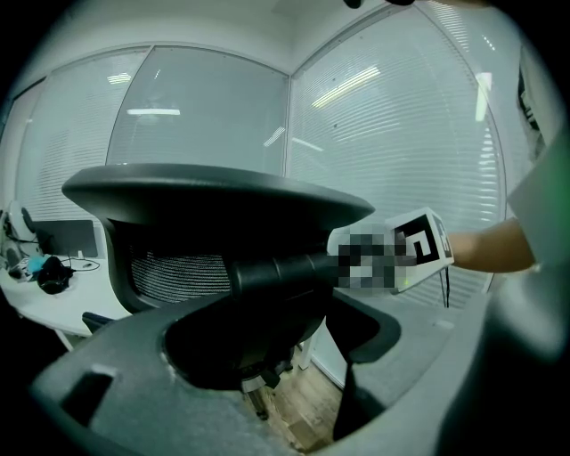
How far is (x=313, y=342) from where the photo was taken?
2.415 feet

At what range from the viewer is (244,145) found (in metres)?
0.835

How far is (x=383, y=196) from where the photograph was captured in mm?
451

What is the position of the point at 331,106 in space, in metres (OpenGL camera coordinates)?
(0.263, 0.683, -0.591)

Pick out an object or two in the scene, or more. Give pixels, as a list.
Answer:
- black bar (276, 272)

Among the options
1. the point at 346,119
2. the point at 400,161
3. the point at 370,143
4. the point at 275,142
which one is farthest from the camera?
the point at 275,142

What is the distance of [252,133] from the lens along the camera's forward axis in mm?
844

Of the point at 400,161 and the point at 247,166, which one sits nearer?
the point at 400,161

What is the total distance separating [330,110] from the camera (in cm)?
60.1

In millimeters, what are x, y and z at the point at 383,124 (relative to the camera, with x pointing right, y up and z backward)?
(405, 423, -402)

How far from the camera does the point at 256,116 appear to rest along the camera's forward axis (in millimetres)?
830

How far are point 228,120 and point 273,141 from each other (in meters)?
0.366

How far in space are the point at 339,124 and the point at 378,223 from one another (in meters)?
0.536

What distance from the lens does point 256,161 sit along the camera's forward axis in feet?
2.948

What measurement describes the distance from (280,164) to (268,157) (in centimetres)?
11.5

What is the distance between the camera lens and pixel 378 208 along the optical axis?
0.470 m

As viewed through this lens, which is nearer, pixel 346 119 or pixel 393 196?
pixel 393 196

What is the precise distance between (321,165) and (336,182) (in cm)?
14.6
